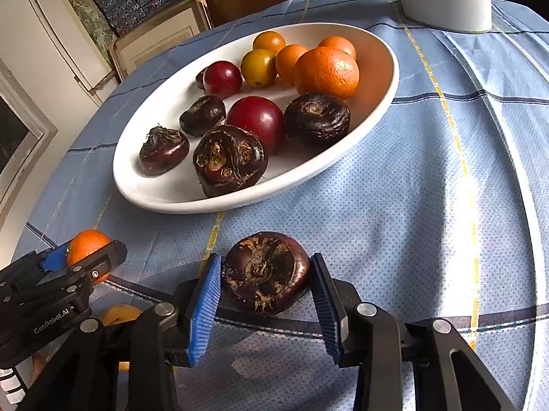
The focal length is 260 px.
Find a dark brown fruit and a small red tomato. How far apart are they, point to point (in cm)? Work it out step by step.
Dark brown fruit: at (266, 269), depth ≈ 11.3 cm
Small red tomato: at (259, 115), depth ≈ 15.3 cm
Difference in the image plane ≈ 8.2 cm
Depth difference = 15.3 - 11.3 = 4.0 cm
Straight-line distance = √(difference in the image plane² + depth difference²) = √(8.2² + 4.0²) = 9.1 cm
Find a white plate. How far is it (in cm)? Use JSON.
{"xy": [174, 191], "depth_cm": 18.2}
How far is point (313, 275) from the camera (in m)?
0.108
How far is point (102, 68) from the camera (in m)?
1.158
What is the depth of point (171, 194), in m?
0.179
